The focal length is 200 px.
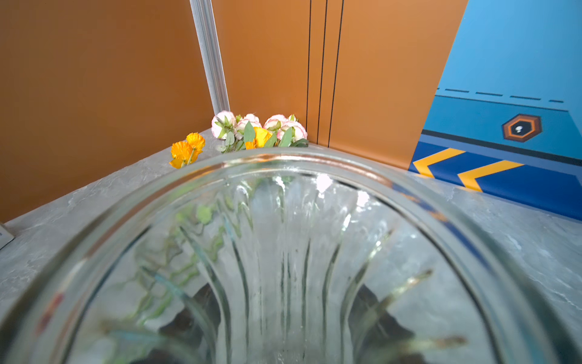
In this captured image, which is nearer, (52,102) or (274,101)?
(52,102)

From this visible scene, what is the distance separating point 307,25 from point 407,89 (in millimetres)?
257

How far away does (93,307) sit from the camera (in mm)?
69

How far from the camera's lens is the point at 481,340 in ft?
0.213

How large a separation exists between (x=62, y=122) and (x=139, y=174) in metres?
0.178

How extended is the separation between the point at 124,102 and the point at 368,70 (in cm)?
58.6

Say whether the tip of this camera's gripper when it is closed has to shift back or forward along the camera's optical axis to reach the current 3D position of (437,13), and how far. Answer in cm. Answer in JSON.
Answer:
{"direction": "forward", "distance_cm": 24.4}

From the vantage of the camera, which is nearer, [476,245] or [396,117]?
[476,245]

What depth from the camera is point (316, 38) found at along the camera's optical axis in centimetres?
46.6

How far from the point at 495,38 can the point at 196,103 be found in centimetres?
71.3

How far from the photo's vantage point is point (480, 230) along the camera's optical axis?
0.089 m

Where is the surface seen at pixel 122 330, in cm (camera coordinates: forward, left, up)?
(7.2, 5.7, -5.1)

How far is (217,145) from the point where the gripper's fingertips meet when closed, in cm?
52.2

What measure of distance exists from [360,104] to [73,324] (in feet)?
1.708

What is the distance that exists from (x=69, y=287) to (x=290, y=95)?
0.569m

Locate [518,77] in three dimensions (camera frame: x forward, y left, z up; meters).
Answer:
(0.321, -0.370, 0.144)

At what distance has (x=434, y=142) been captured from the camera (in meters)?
0.426

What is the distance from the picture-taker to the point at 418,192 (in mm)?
107

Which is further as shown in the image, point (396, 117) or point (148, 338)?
point (396, 117)

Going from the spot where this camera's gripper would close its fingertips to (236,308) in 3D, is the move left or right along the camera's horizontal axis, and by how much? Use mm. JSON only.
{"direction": "left", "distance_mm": 28}

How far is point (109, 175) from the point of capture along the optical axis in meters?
0.474

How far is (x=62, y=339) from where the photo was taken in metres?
0.060

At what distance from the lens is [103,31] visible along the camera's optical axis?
1.463ft

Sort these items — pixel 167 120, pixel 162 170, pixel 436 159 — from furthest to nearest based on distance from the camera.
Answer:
pixel 167 120, pixel 162 170, pixel 436 159

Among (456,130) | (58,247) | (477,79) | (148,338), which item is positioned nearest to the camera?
(148,338)

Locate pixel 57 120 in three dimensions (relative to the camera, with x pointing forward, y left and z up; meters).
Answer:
(0.426, 0.474, 0.107)

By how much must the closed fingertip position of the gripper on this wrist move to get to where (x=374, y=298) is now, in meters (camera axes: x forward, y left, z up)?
(0.011, -0.048, -0.009)
